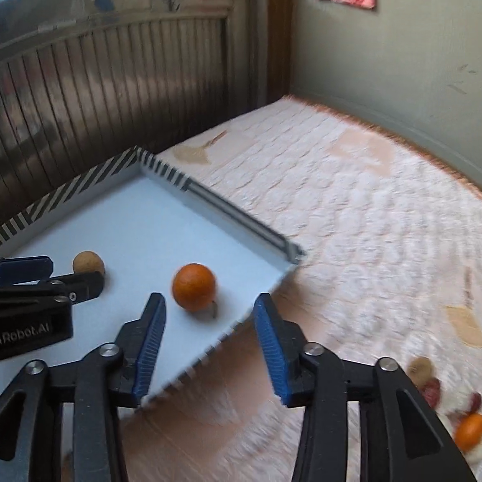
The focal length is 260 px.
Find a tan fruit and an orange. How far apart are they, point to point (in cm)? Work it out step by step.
Tan fruit: pixel (88, 263), depth ≈ 18.6 cm
Orange: pixel (195, 286), depth ≈ 16.3 cm
Gap in the image plane ≈ 8.6 cm
Depth gap = 18.6 - 16.3 = 2.3 cm
Distance = √(gap in the image plane² + depth gap²) = √(8.6² + 2.3²) = 8.9 cm
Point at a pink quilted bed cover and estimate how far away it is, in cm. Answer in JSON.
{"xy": [350, 231], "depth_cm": 22.7}
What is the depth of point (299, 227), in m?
0.235
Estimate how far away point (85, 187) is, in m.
0.260
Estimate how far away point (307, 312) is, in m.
0.176
